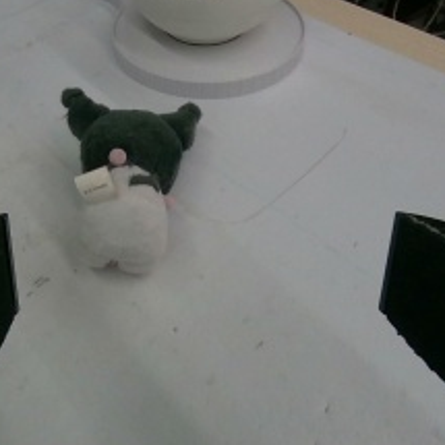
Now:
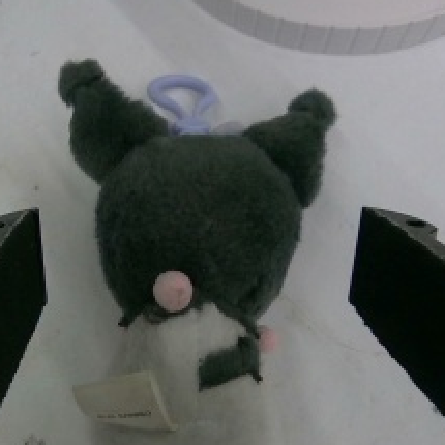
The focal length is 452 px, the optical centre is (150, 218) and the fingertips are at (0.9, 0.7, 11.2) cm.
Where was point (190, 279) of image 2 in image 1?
[125, 154]
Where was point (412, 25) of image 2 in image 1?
[242, 82]
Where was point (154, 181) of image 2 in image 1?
[109, 119]
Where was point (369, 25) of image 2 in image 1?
[220, 81]
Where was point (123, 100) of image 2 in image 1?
[94, 103]
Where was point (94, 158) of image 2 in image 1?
[79, 125]
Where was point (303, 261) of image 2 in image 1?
[193, 187]
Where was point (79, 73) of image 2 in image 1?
[71, 92]
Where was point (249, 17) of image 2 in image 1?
[160, 81]
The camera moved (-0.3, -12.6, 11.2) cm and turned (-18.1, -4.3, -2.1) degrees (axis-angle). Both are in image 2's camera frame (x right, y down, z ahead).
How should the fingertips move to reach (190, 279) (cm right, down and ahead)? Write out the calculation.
In image 1: (125, 154)
Lens distortion: small
Corrected for the turn = (125, 154) rotated by (18.1, 4.3, 2.1) degrees = (164, -4)
Shift in y = -4 - 279 = -283 px
Pixels from centre = -4 - 218 = -222 px
Depth = (focal length * move down - pixels from centre * move ahead) / shift = (452 * (-12.6) - (-222) * 11.2) / (-283) = (-5695.2 - (-2486.4)) / (-283) = -3208.8 / (-283) = 11.3 cm
Right of the camera = (x - centre x) * depth / focal length = (190 - 150) * 11.3 / 452 = 1.0 cm
Down from the camera = (y - centre y) * depth / focal length = (279 - 218) * 11.3 / 452 = 1.5 cm
From the fingertips = (right, down, depth) - fingertips = (1.0, 1.5, 11.3) - (0.9, 0.7, 11.2) = (0.1, 0.8, 0.1) cm
Between the fingers? yes
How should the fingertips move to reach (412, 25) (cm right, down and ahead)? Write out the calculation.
In image 1: (242, 82)
Lens distortion: small
Corrected for the turn = (242, 82) rotated by (18.1, 4.3, 2.1) degrees = (306, -97)
Shift in y = -97 - 25 = -122 px
Pixels from centre = -97 - 218 = -315 px
Depth = (focal length * move down - pixels from centre * move ahead) / shift = (452 * (-12.6) - (-315) * 11.2) / (-122) = (-5695.2 - (-3528)) / (-122) = -2167.2 / (-122) = 17.8 cm
Right of the camera: about 10.5 cm
Down from the camera: about -7.7 cm
From the fingertips = (right, down, depth) - fingertips = (10.5, -7.7, 17.8) - (0.9, 0.7, 11.2) = (9.6, -8.4, 6.6) cm
Between the fingers? no
